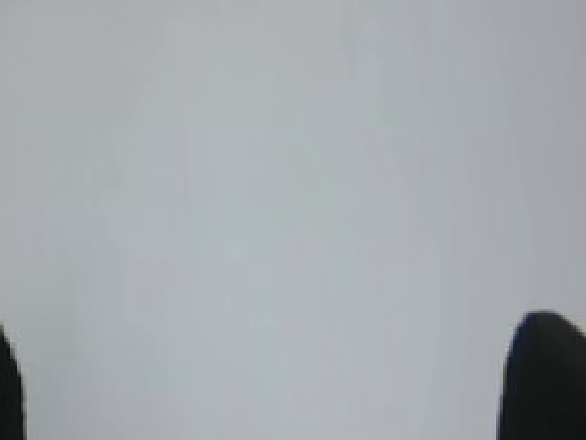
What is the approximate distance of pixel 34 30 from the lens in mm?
393

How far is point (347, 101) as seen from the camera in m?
0.373

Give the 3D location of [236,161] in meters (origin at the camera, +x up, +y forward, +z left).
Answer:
(0.021, 0.360, 0.020)

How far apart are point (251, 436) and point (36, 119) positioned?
144 millimetres

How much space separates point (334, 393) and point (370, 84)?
0.120 meters

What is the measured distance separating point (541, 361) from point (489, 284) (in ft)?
0.755

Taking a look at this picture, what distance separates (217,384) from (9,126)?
0.128 metres

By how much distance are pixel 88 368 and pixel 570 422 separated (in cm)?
24.2

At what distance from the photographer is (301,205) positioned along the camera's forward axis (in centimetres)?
35.0

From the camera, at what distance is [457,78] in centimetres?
37.7

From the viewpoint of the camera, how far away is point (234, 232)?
345 mm

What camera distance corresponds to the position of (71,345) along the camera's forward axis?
326 mm

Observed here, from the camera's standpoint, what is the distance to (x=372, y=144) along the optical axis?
36.2cm

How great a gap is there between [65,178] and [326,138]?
3.67 inches

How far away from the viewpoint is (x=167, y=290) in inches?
13.19

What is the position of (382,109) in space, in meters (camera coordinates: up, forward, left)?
(0.040, 0.370, -0.033)

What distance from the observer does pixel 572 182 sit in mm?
352

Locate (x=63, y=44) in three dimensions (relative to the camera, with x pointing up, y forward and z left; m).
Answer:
(0.067, 0.389, 0.088)
